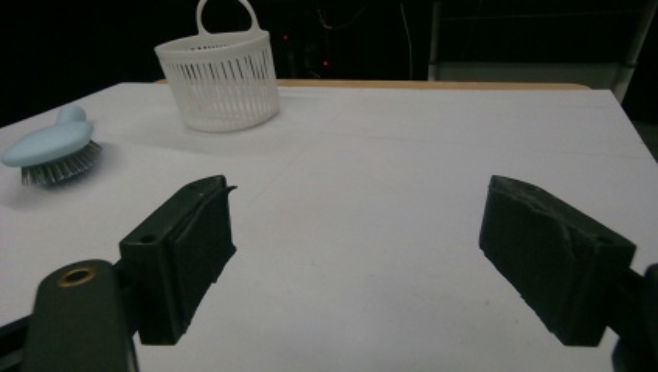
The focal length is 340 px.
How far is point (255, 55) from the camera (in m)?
0.356
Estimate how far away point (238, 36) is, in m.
0.412
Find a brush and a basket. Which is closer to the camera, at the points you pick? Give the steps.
Brush: pixel (50, 146), depth ≈ 29.9 cm
Basket: pixel (221, 82), depth ≈ 35.5 cm
Compare the depths: 29.9 < 35.5
Closer to the camera: brush
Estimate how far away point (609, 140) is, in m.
0.290
